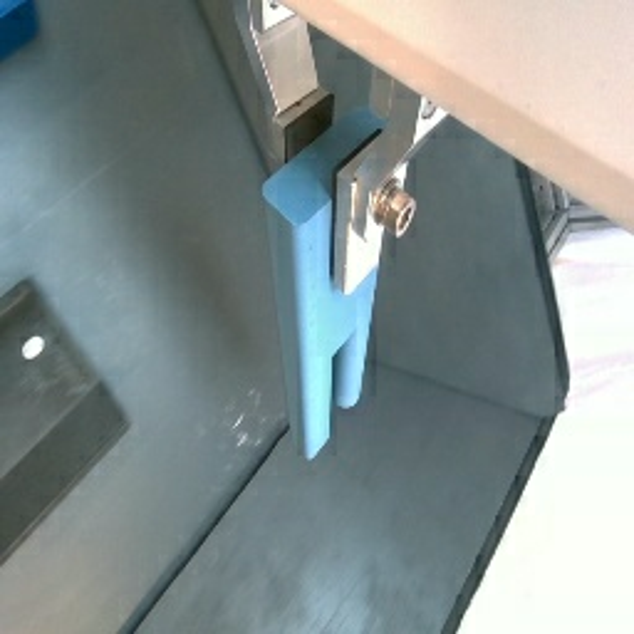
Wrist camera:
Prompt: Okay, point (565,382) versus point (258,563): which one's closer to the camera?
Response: point (258,563)

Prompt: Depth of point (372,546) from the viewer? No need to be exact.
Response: 15 in

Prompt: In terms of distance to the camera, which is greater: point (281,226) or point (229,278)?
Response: point (229,278)

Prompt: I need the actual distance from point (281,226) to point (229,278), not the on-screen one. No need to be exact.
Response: 10 in

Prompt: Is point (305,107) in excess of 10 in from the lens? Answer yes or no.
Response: no

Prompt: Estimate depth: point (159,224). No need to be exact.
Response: 13 in

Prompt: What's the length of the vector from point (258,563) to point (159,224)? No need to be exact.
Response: 10 in

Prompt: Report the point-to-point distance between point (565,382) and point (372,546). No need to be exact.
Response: 10 in

